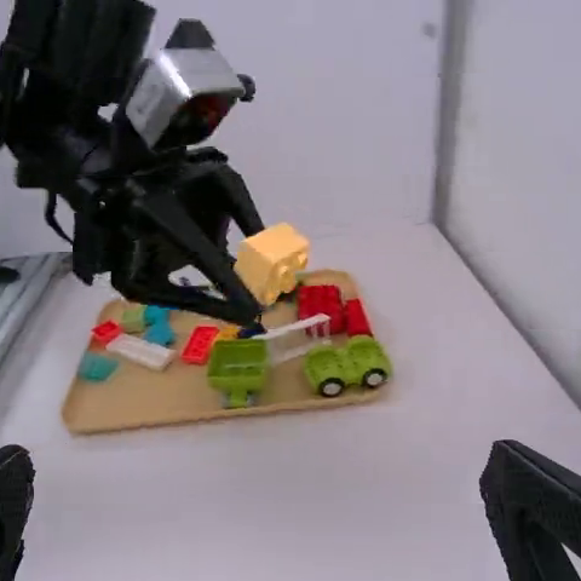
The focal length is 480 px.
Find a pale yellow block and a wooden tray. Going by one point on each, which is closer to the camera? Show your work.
Pale yellow block: at (271, 257), depth ≈ 23.3 cm
Wooden tray: at (139, 396), depth ≈ 56.8 cm
Depths: 23.3 < 56.8
Answer: pale yellow block
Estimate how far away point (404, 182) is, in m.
0.795
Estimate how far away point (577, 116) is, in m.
0.463
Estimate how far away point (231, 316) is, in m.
0.250
